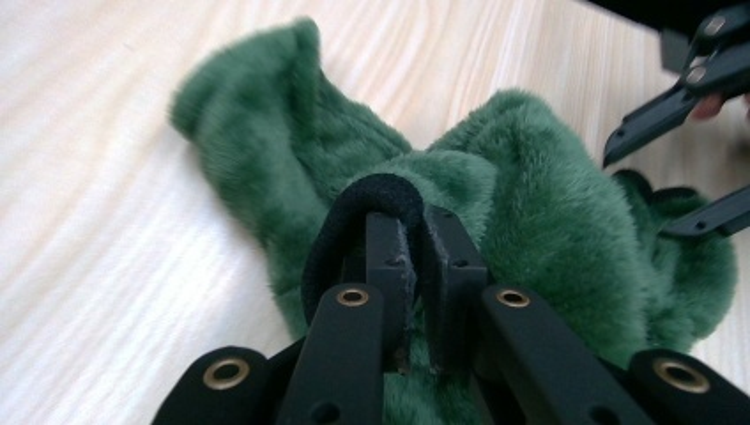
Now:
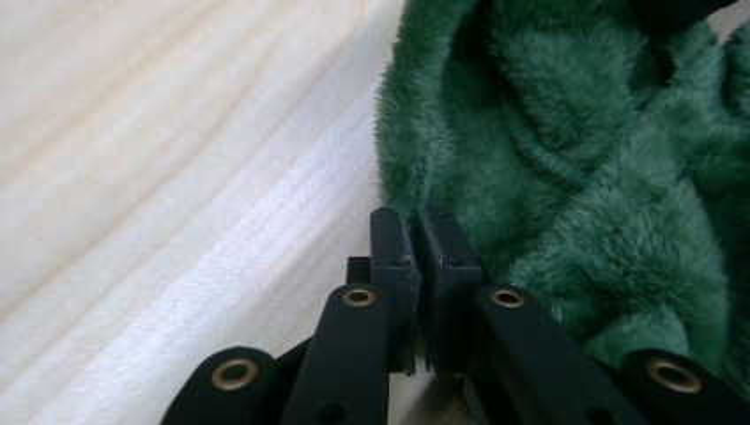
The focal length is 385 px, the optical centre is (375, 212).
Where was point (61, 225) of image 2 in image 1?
out of view
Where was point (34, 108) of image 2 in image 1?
out of view
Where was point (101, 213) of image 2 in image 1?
out of view
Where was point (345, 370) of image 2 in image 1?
on the gripper
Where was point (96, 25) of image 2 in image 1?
out of view
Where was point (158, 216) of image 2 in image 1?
out of view
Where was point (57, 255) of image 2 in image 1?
out of view
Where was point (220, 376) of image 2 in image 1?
on the gripper
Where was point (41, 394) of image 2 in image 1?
out of view
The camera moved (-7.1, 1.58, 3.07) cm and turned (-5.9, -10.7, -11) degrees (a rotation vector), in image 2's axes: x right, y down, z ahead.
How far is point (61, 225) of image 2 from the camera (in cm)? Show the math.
In image 1: out of view, so can't triangulate
Depth by eye: about 11.4 cm
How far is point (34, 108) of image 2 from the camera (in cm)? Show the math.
In image 1: out of view, so can't triangulate
Depth by eye: about 12.5 cm
